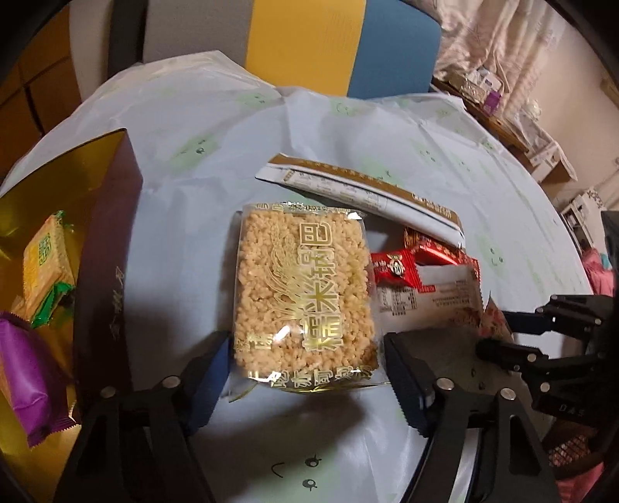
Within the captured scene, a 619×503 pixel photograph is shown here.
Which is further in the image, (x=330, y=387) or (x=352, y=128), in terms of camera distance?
(x=352, y=128)

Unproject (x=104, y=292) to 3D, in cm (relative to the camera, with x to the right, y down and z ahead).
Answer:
(-10.1, 1.1, 8.6)

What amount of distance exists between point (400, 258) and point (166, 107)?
1.109 feet

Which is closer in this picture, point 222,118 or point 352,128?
point 222,118

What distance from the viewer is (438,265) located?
157 millimetres

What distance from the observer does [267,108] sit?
8.52 inches

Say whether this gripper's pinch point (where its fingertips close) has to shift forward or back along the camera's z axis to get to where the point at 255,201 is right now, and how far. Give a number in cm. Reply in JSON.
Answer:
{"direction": "forward", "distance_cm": 3.4}

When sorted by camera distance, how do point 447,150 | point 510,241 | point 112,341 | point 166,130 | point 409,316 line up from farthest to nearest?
point 447,150, point 510,241, point 166,130, point 409,316, point 112,341

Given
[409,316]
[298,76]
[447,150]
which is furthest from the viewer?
[298,76]

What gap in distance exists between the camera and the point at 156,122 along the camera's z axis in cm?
20.2

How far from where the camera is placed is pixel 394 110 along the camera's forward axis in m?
0.324

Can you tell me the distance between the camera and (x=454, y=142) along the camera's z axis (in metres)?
0.339

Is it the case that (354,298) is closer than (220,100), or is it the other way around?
(354,298)

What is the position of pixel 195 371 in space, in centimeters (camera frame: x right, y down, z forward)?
(-4.3, 3.9, 7.8)

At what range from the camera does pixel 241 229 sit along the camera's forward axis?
0.436ft

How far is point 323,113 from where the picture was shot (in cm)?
24.9

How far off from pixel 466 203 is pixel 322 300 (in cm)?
24.4

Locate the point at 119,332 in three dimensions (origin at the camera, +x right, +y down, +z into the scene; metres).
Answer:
(-0.100, 0.033, 0.094)

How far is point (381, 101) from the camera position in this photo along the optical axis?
710mm

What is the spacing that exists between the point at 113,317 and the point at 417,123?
463 mm

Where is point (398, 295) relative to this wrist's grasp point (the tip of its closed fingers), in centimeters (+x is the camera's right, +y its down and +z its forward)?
(5.7, -1.9, 0.9)

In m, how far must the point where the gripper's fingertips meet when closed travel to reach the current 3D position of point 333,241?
0.054

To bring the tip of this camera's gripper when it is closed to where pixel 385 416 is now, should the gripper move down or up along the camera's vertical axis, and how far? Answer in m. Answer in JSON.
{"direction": "down", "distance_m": 0.049}

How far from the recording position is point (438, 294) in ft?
0.452

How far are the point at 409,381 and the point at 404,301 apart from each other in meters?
0.068

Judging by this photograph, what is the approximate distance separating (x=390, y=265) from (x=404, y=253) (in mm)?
14

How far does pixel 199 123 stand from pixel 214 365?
0.246 m
